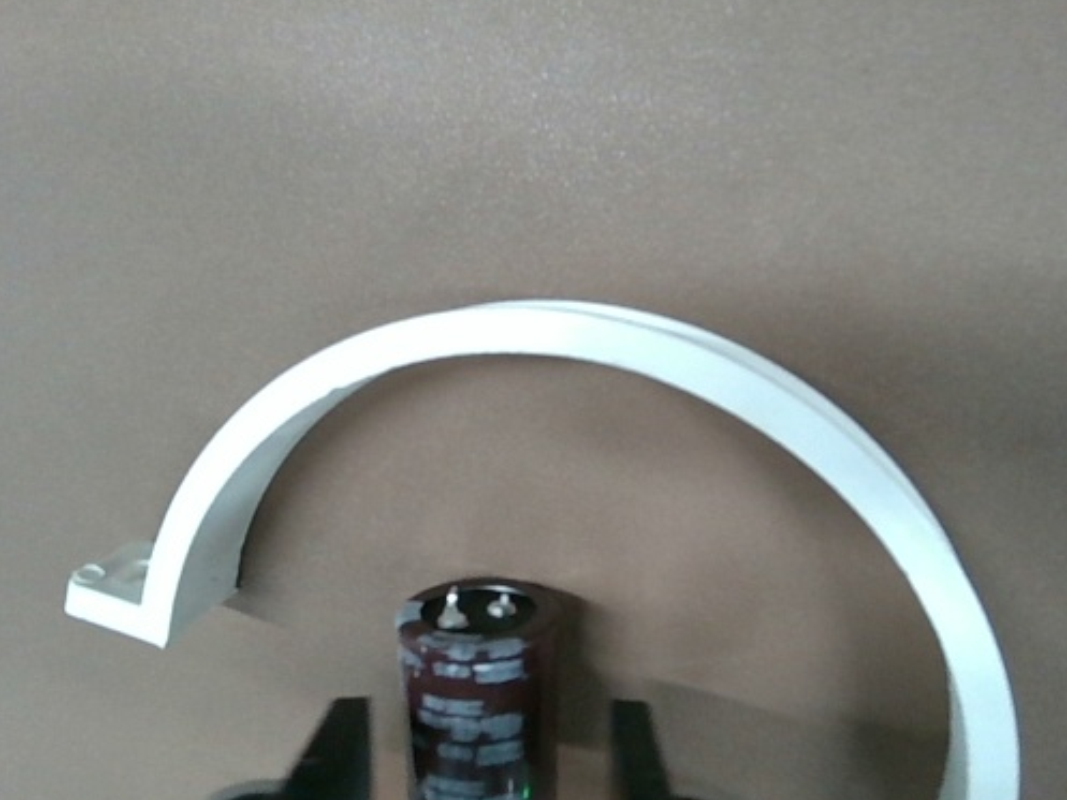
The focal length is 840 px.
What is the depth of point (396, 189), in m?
0.153
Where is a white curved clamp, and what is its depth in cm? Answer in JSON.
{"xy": [162, 584], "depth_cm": 16.1}
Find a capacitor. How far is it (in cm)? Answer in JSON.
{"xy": [477, 638], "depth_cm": 14.7}
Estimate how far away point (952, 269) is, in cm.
13.1
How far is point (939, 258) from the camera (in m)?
0.131
